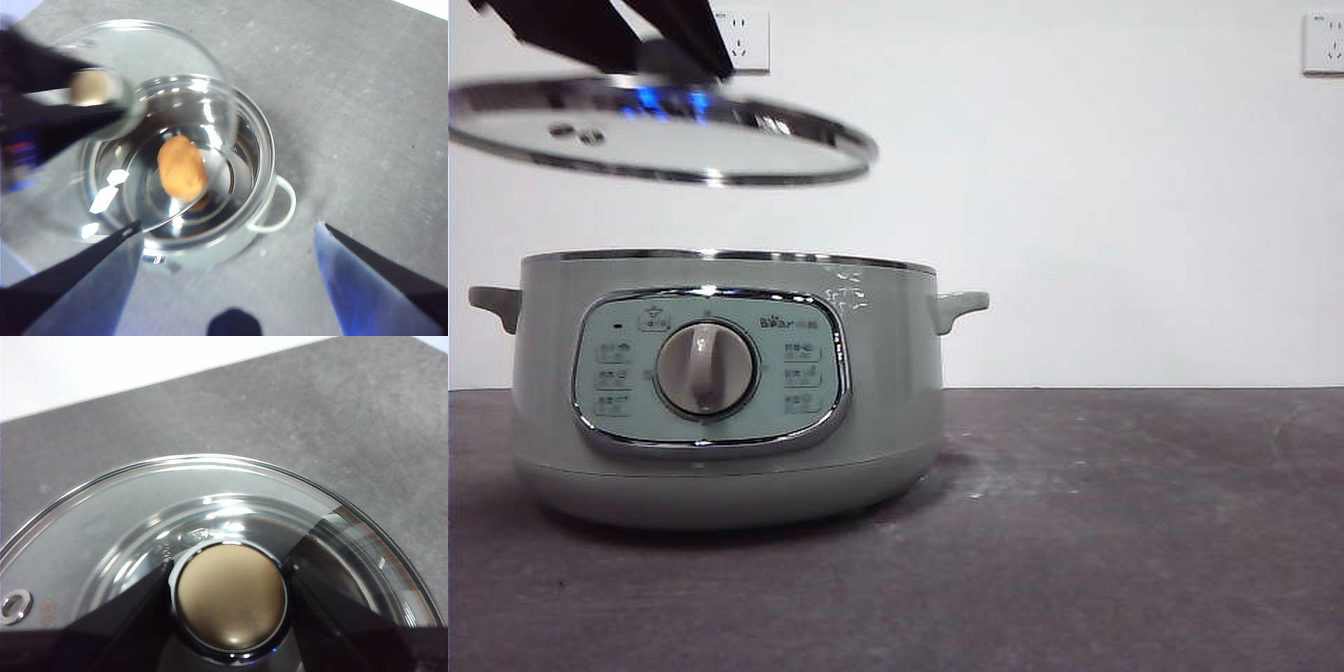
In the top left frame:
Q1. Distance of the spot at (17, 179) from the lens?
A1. 23.0 centimeters

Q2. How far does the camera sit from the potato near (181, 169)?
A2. 40.5 centimeters

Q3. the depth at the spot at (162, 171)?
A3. 41.2 centimeters

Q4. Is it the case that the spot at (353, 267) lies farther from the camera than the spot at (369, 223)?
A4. nope

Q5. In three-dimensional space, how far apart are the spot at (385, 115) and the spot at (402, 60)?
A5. 12.5 centimeters

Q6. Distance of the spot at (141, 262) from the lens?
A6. 36.1 centimeters

